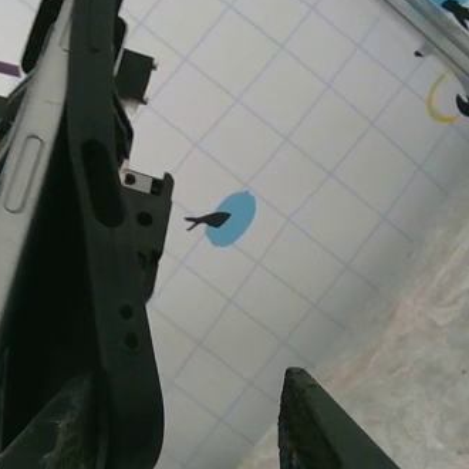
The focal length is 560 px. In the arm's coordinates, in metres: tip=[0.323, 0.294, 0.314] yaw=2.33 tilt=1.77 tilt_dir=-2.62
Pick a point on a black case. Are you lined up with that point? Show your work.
Black case: at (104, 139)
Where the gripper would land if it went straight down: (192, 400)
Gap right in the image ~ 0.023 m (as if seen from straight overhead; perspective puts the point's pixel left of the landing spot)
Gap up in the image ~ 0.018 m
Image right, in the arm's axes = (cos(yaw), sin(yaw)) = (cos(2.33), sin(2.33)) = (-0.688, 0.725)
Image up, in the arm's axes = (-sin(yaw), cos(yaw)) = (-0.725, -0.688)
Move = gap right * image right + gap up * image up = 0.023 * (-0.688, 0.725) + 0.018 * (-0.725, -0.688) = (-0.029, 0.004) m
Target = tip + move = (0.323, 0.294) + (-0.029, 0.004) = (0.294, 0.298) m
Distance to move = sqrt((-0.029)**2 + 0.004**2) = 0.029 m
Lined up (within 0.02 m)? 0.029 >= 0.02, so no
